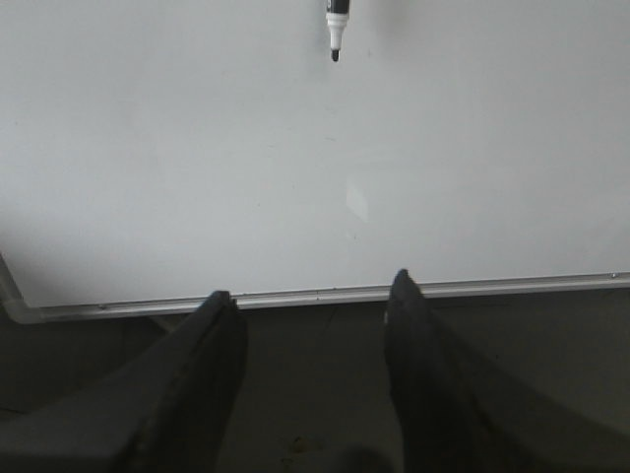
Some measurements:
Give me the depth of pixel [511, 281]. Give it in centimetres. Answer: 46.0 cm
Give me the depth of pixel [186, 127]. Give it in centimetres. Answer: 36.6 cm
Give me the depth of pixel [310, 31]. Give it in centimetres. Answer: 33.0 cm
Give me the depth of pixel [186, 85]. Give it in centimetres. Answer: 34.8 cm
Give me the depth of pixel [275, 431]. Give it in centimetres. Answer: 105.2 cm
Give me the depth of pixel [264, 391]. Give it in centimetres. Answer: 109.3 cm
